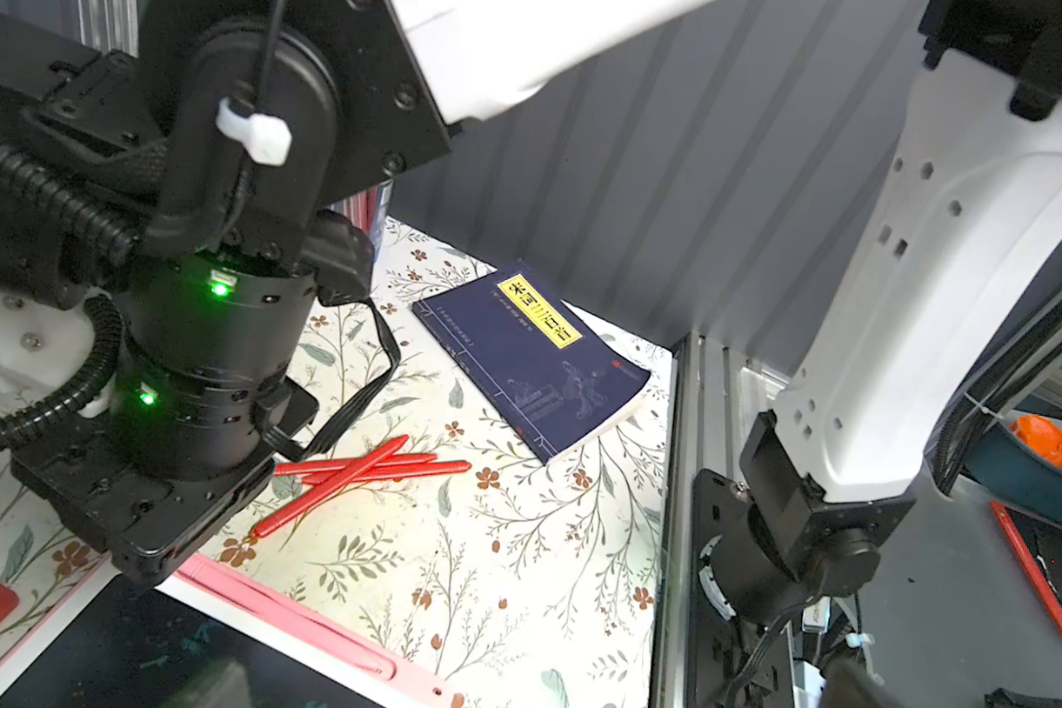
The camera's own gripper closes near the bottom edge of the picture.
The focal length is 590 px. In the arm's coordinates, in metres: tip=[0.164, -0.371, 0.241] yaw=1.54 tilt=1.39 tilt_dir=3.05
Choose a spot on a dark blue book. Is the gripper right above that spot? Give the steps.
Dark blue book: at (561, 386)
Going straight down, the gripper lands: below the image
Error right in the image ~ 0.097 m
Error up in the image ~ 0.330 m
Image right, in the arm's axes = (cos(yaw), sin(yaw)) = (cos(1.54), sin(1.54)) = (0.031, 1.000)
Image up, in the arm's axes = (-sin(yaw), cos(yaw)) = (-1.000, 0.031)
Move = error right * image right + error up * image up = 0.097 * (0.031, 1.000) + 0.330 * (-1.000, 0.031) = (-0.327, 0.107) m
Goal = tip + move = (0.164, -0.371) + (-0.327, 0.107) = (-0.163, -0.264) m
Distance to move = sqrt((-0.327)**2 + 0.107**2) = 0.344 m
Lined up (within 0.02 m)? 0.344 >= 0.02, so no
